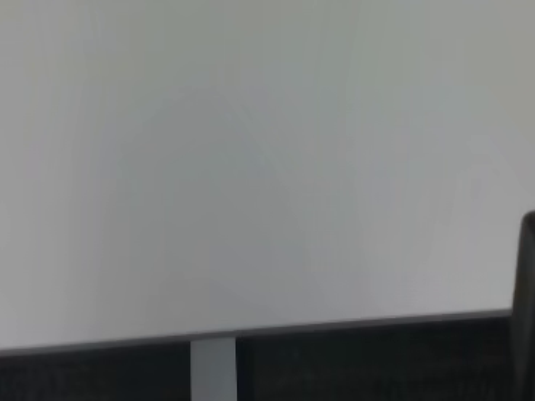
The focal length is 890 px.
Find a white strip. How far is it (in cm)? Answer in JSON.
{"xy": [212, 368], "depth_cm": 120.0}
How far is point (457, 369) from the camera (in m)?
1.213
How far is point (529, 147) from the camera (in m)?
0.502
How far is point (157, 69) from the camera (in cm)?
53.0
